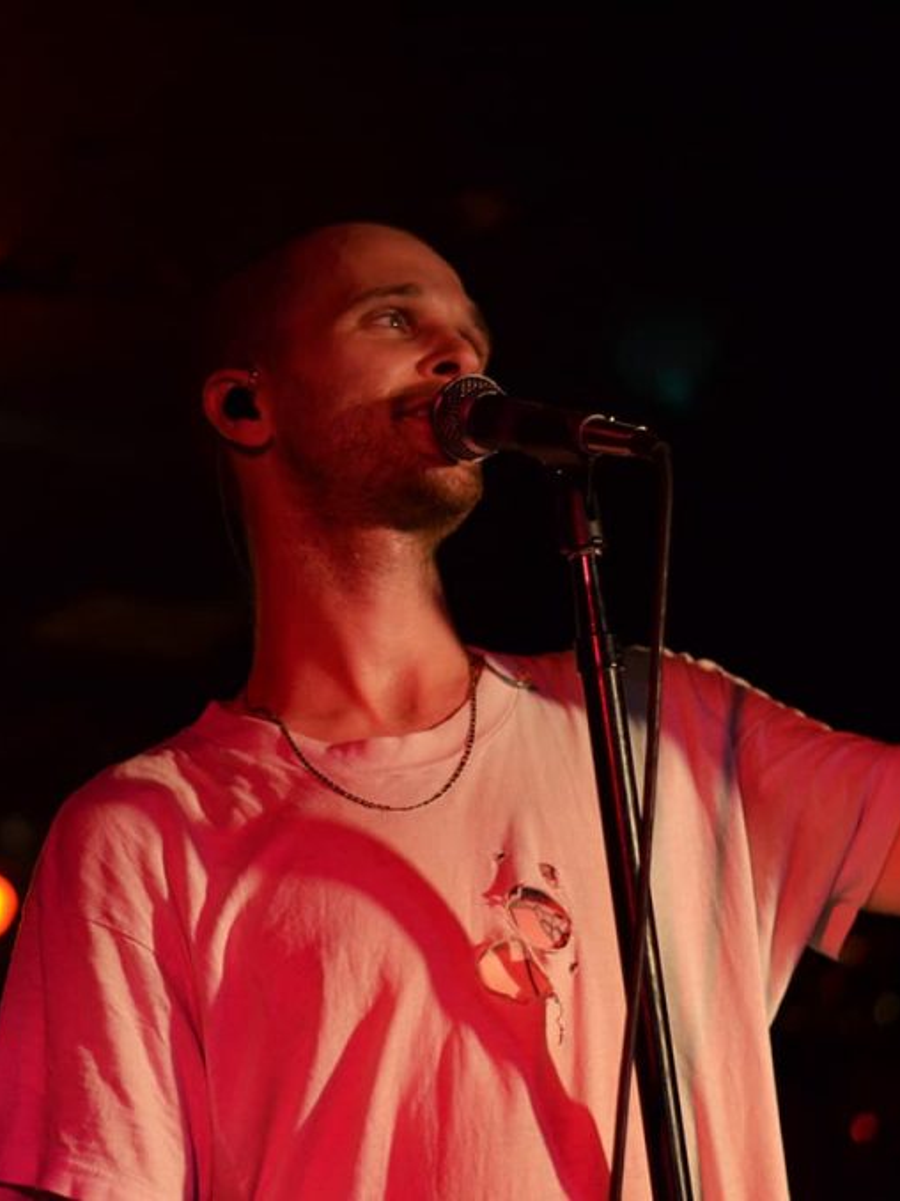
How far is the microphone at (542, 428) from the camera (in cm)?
225.2
